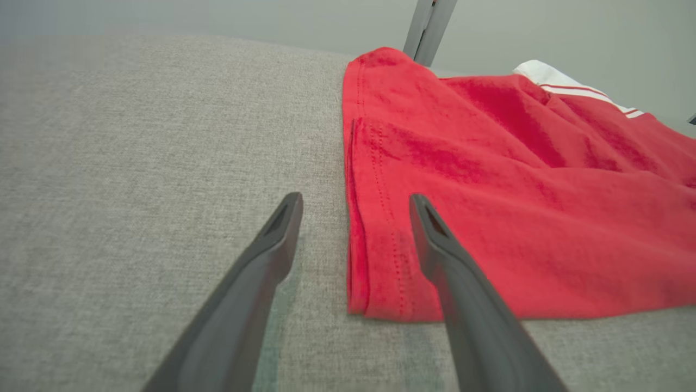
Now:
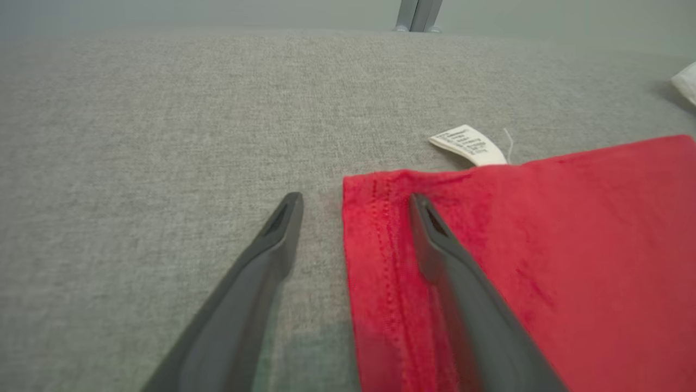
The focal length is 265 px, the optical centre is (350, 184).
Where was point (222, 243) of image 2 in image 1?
[268, 123]
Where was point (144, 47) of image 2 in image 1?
[223, 40]
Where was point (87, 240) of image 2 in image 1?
[197, 113]
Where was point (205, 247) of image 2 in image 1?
[259, 123]
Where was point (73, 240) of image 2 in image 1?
[189, 112]
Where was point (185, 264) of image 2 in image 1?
[249, 128]
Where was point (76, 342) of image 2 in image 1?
[191, 146]
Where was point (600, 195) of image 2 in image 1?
[488, 138]
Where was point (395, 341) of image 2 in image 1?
[351, 165]
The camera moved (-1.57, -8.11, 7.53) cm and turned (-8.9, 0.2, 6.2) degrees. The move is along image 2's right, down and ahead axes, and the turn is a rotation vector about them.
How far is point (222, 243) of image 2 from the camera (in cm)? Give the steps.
Match in image 1: (268, 123)
Lens distortion: small
With the camera's turn undone = (268, 123) rotated by (8.9, -0.2, -6.2) degrees = (254, 88)
Shift in y = 88 - 243 = -155 px
Pixels from centre = 88 - 184 = -96 px
Depth = (focal length * move down - pixels from centre * move ahead) / shift = (265 * (-8.11) - (-96) * 7.53) / (-155) = (-2149.15 - (-722.88)) / (-155) = -1426.27 / (-155) = 9.2 cm
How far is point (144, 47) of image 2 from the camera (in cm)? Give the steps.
Match in image 1: (223, 40)
Lens distortion: too large to triangulate
Estimated depth ~ 15.9 cm
